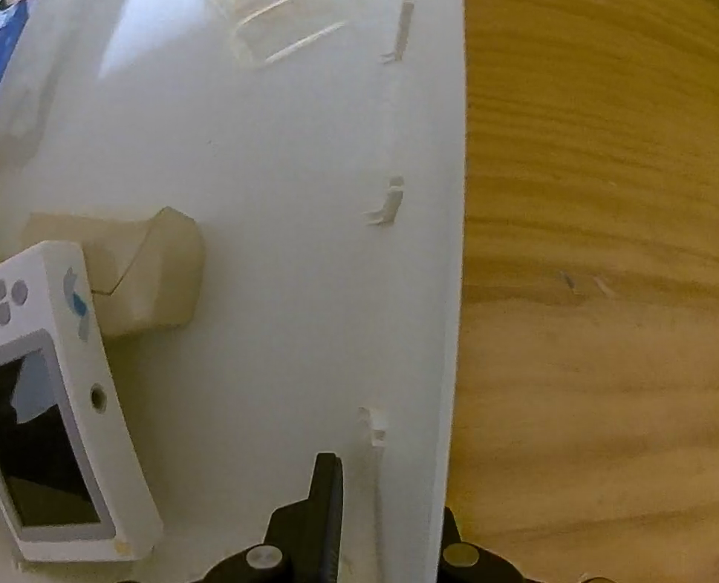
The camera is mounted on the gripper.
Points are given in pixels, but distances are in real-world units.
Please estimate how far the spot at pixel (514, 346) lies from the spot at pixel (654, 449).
About 16.9 centimeters.
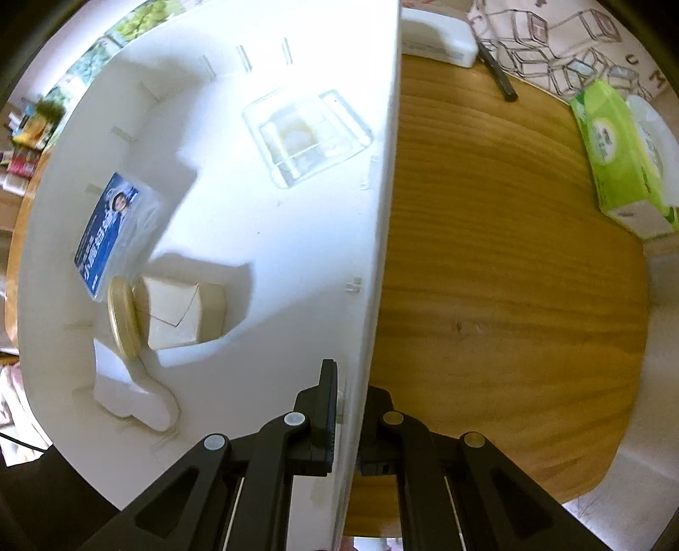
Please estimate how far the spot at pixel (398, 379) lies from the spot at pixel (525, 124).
About 50.2 centimeters.
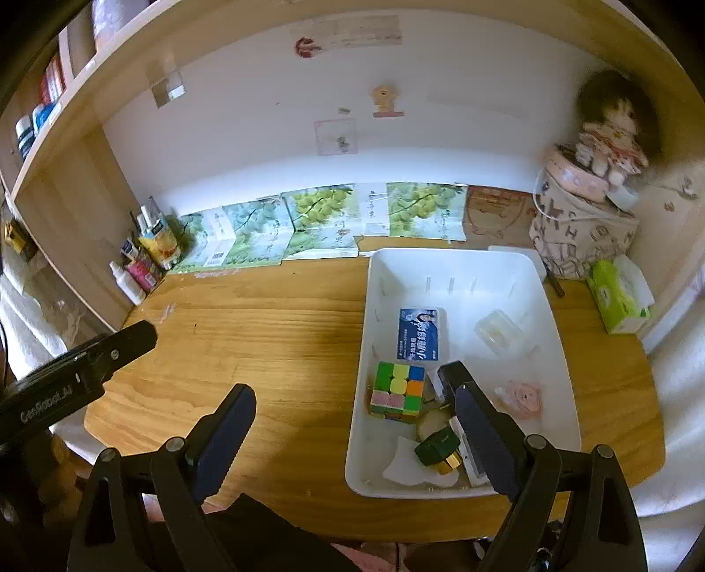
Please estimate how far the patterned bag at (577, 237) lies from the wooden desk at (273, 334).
About 53.7 centimeters.
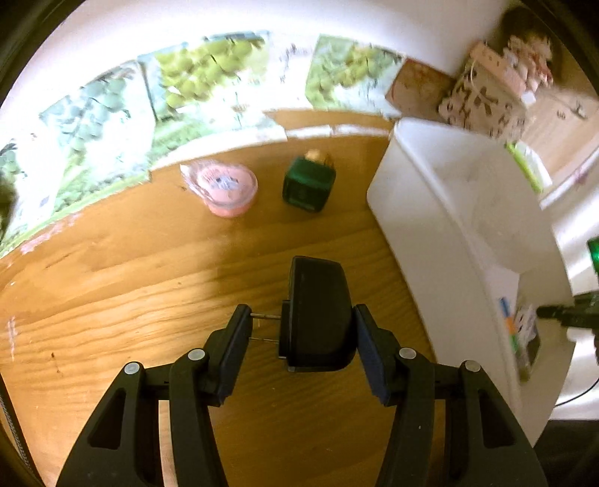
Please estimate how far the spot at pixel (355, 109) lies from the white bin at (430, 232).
About 24.3 centimeters.
